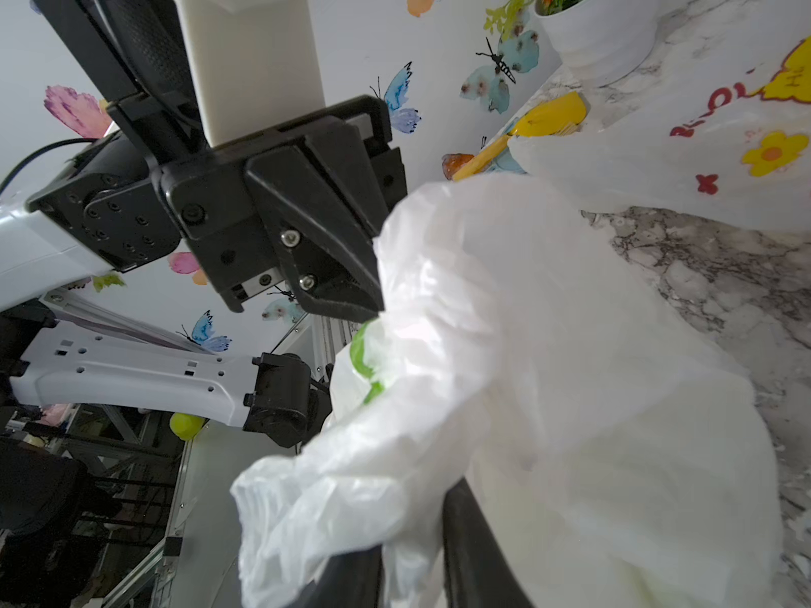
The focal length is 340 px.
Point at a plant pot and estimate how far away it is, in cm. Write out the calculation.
Pixel: (602, 32)
Endpoints: (550, 43), (654, 43)
Span in the image = 654 − 550 = 104 px
True span ≈ 12.3 cm
Distance from the camera = focal length × true span / span in the image = 340 × 12.3 / 104 = 40.2 cm
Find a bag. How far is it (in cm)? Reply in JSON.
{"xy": [758, 148], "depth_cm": 24.6}
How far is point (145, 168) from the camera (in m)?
0.180
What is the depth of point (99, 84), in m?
0.154
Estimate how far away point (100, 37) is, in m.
0.143
